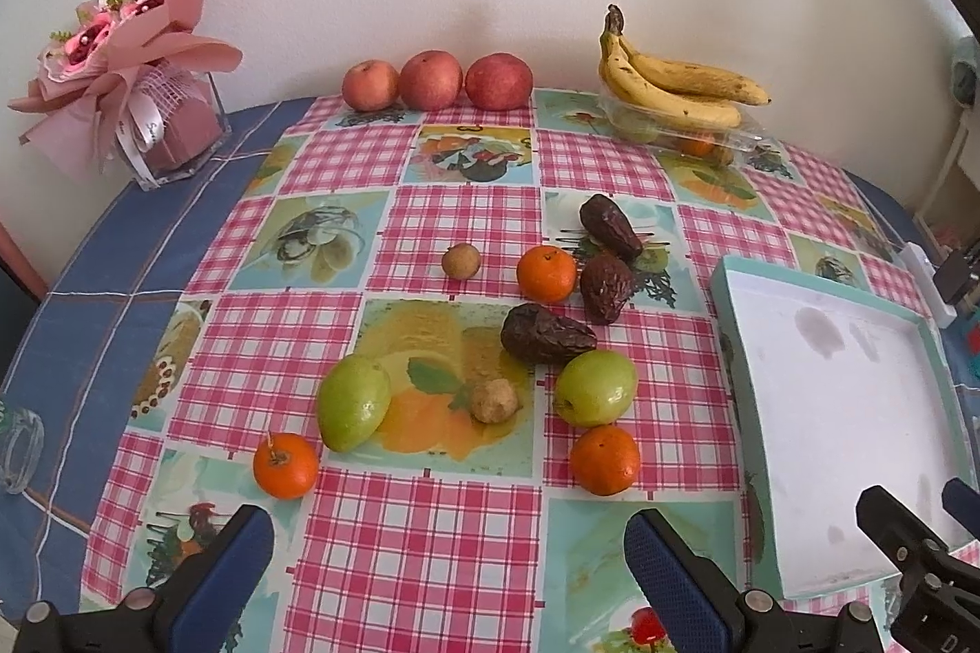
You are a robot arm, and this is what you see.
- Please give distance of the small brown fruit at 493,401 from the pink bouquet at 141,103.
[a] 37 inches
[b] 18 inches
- b
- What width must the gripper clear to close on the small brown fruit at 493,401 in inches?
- 1 inch
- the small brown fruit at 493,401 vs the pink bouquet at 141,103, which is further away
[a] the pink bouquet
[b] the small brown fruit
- a
